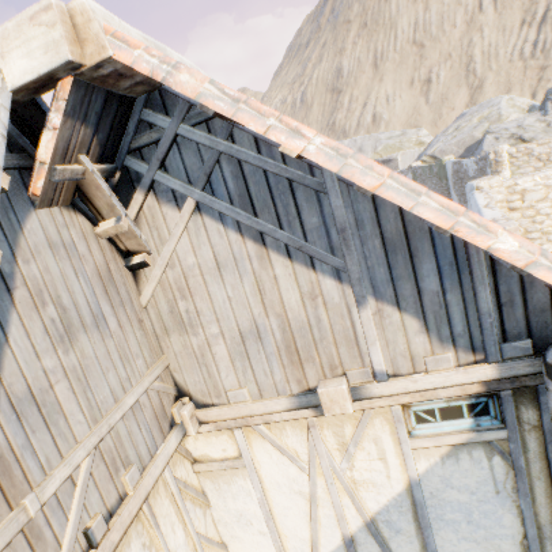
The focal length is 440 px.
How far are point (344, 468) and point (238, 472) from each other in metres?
1.02

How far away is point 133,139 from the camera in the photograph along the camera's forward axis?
3.36m

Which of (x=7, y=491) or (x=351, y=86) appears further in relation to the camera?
(x=351, y=86)

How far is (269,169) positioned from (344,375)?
1.72 m

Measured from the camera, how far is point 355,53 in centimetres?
7624

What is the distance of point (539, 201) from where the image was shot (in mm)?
12718

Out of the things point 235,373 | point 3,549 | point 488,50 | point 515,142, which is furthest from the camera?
point 488,50

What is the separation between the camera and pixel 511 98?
34566 millimetres

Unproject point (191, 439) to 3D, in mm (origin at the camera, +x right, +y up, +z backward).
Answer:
(-847, -1620, -4085)

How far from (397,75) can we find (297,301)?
72008 mm

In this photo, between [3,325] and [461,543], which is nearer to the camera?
[3,325]

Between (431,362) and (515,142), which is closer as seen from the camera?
(431,362)

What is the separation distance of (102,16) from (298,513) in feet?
14.0

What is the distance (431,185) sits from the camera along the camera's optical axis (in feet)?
104

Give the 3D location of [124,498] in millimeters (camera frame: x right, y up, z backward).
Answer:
(-1048, -1535, -2770)

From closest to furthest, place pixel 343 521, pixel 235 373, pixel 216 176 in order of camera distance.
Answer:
pixel 216 176, pixel 235 373, pixel 343 521

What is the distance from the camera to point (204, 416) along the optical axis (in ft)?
12.6

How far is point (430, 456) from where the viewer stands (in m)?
3.74

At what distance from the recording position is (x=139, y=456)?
3.06 m

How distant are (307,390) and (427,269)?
1344mm

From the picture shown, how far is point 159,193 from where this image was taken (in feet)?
11.3

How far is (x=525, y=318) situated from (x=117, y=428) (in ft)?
9.72

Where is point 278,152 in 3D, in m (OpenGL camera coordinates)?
(-0.01, 0.87, -3.23)
